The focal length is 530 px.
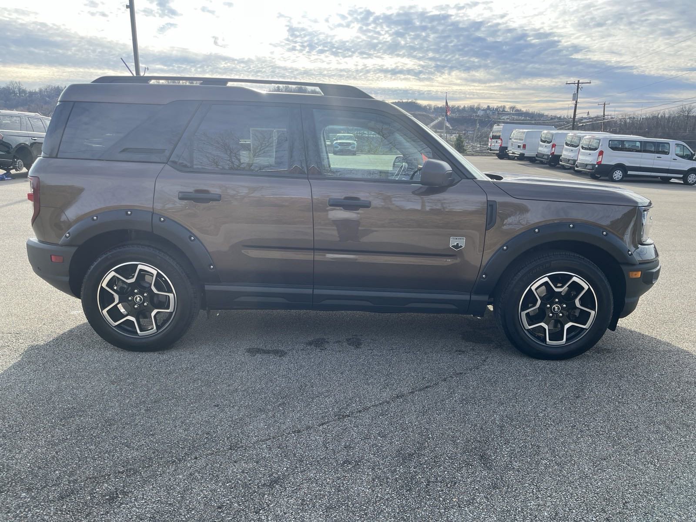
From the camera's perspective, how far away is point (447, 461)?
2.68 metres

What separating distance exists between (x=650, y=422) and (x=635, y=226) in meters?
1.47

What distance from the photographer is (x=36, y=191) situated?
380 cm

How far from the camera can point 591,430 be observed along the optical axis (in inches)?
119

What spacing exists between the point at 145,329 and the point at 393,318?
7.04 ft

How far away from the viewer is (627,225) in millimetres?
3861

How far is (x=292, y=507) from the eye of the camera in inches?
90.5

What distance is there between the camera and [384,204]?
372cm

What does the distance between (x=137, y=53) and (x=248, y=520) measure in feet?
65.0

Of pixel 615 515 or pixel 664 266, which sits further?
pixel 664 266

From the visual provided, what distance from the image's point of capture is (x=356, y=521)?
2223 millimetres

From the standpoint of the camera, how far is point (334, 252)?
150 inches

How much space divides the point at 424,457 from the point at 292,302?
64.0 inches

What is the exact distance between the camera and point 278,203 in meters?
3.74

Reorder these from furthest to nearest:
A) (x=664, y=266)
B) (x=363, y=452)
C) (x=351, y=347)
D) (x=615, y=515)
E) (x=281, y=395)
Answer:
(x=664, y=266) > (x=351, y=347) > (x=281, y=395) > (x=363, y=452) > (x=615, y=515)

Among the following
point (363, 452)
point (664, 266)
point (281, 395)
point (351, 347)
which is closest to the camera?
point (363, 452)

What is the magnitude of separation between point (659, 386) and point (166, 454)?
126 inches

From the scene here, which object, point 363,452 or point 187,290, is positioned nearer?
point 363,452

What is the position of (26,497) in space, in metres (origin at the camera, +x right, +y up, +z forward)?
(-1.42, -1.04, 2.32)

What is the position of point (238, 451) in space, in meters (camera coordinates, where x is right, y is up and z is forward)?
(-0.57, -0.98, 2.72)

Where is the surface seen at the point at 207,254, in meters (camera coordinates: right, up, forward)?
(-1.03, 0.05, 3.85)

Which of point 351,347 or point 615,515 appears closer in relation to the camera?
point 615,515

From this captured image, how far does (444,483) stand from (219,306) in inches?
86.5
